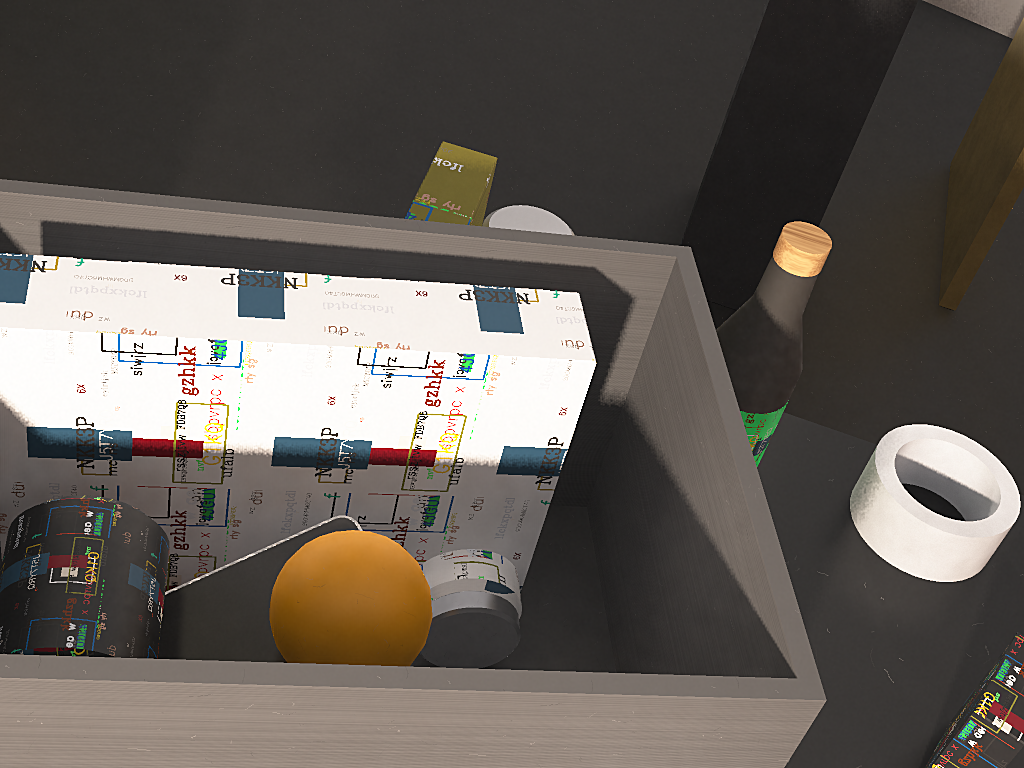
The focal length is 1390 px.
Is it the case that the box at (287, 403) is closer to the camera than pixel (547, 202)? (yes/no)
yes
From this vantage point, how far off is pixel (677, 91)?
It's roughly 9.7 feet from the lens.
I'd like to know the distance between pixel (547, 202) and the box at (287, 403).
They're about 6.3 feet apart.
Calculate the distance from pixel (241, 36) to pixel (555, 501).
My estimate is 6.9 feet.
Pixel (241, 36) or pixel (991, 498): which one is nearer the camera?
Pixel (991, 498) is in front.
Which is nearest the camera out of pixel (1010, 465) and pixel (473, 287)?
The nearer one is pixel (473, 287).
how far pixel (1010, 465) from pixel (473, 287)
About 5.9 feet apart.
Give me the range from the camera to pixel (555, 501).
Its depth is about 3.0 feet.
